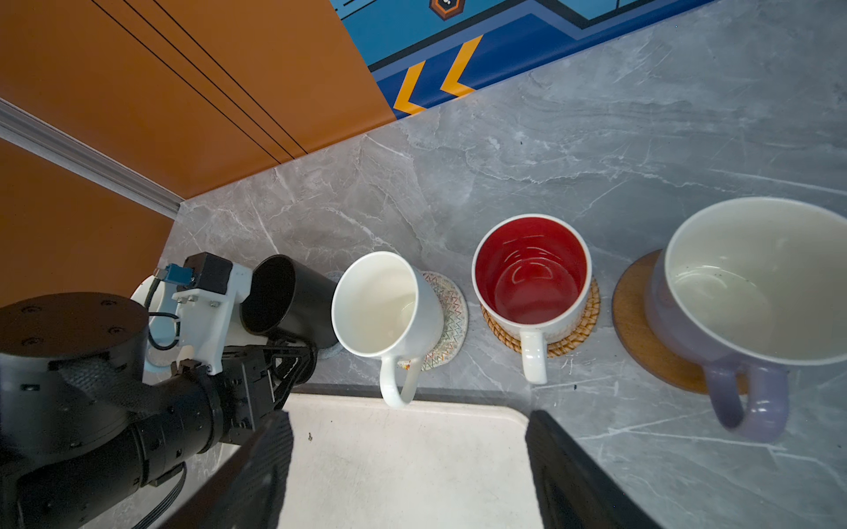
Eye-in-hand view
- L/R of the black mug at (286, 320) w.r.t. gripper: left
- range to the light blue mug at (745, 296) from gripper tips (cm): 27
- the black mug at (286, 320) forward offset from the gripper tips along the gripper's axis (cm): 17
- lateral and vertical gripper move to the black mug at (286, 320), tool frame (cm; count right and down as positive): [-12, 10]
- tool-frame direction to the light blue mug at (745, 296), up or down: down
